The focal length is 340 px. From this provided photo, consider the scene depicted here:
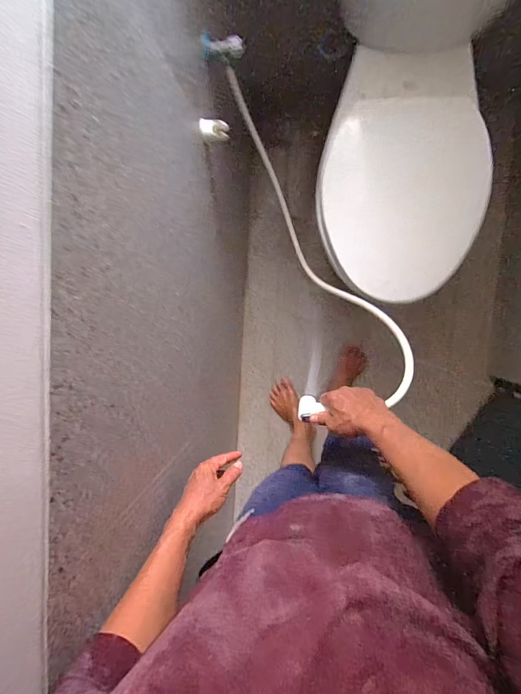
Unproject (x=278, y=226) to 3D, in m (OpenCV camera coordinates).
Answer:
(0.054, -0.364, 1.041)

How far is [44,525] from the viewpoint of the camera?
284mm

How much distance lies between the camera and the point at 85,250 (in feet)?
1.029

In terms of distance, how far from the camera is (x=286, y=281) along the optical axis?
1.082 meters

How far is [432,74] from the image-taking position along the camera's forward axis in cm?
70.0

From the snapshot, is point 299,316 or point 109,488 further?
point 299,316

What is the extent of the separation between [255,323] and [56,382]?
2.786 feet

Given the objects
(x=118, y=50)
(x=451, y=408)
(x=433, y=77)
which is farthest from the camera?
(x=451, y=408)

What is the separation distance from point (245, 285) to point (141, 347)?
2.309ft

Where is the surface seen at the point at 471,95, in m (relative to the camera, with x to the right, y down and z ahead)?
(0.411, -0.490, 0.671)

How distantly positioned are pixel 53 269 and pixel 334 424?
0.419 metres

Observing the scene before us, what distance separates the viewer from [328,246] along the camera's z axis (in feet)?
2.535

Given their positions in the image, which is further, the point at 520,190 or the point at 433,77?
the point at 520,190

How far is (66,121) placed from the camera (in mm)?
279

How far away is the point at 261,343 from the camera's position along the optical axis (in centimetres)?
112.6

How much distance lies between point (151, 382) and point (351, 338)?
738 millimetres

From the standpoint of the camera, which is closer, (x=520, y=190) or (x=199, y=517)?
(x=199, y=517)

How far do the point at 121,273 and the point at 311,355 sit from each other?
79.7 centimetres

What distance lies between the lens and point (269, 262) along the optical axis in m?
1.073

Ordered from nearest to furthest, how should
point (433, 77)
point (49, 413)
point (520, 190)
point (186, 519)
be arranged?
point (49, 413), point (186, 519), point (433, 77), point (520, 190)

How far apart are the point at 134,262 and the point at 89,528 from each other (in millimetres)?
286

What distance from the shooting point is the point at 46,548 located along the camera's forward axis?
0.945ft

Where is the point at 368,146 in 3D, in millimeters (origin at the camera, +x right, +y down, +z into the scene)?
(237, -440, 756)
